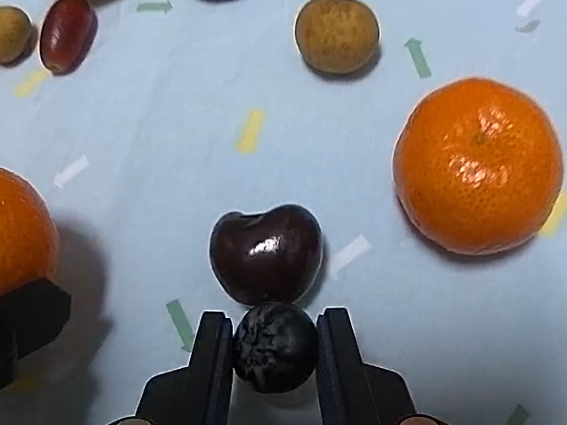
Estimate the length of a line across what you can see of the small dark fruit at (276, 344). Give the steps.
True size ~ 2.1 cm
Opposite edges: (276, 302), (276, 394)
Size in pixels = 394 - 302 = 92 px
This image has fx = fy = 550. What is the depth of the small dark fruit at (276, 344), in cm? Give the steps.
Depth = focal length * true size / size in pixels = 550 * 2.1 / 92 = 12.6 cm
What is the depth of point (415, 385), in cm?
13.6
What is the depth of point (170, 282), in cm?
16.0
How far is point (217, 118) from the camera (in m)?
0.179
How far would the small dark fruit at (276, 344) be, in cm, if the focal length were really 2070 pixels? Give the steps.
Depth = focal length * true size / size in pixels = 2070 * 2.1 / 92 = 47.2 cm
